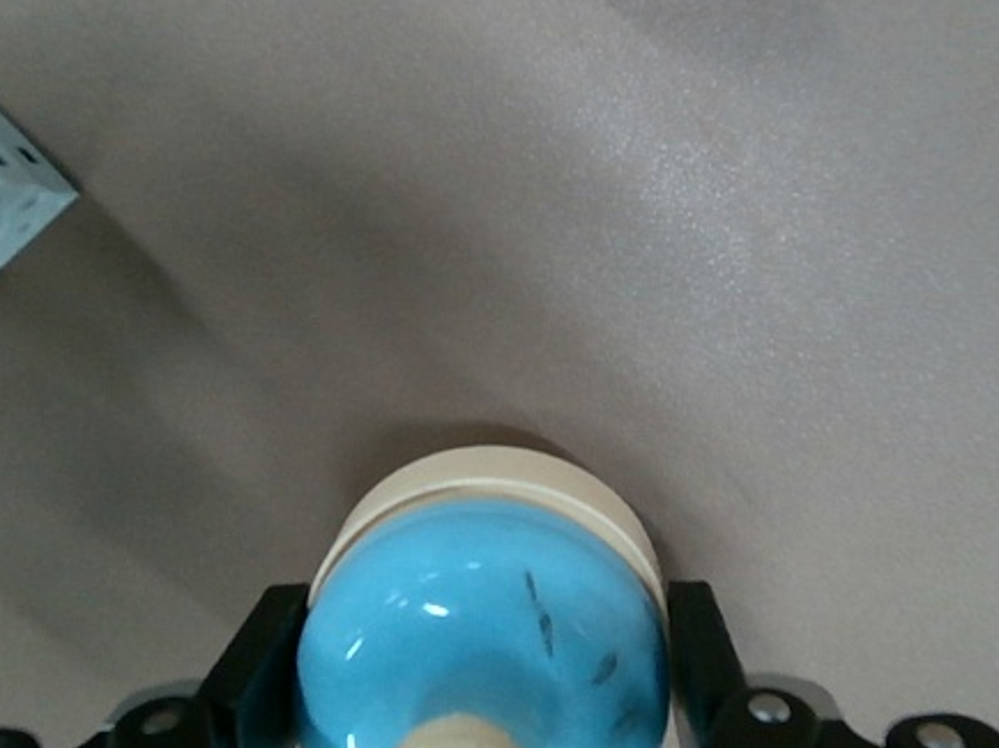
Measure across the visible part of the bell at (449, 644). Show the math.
Actual size ≈ 5.5 cm
Opposite edges: (300, 644), (668, 644)
Size in pixels = 668 − 300 = 368 px
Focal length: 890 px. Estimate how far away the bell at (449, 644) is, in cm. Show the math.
Depth = focal length × actual size / size in pixels = 890 × 5.5 / 368 = 13.3 cm
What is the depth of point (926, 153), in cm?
16.0
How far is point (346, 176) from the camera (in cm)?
15.5
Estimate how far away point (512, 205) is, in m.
0.158
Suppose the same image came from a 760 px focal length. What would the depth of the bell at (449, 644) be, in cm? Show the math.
Depth = focal length × actual size / size in pixels = 760 × 5.5 / 368 = 11.4 cm
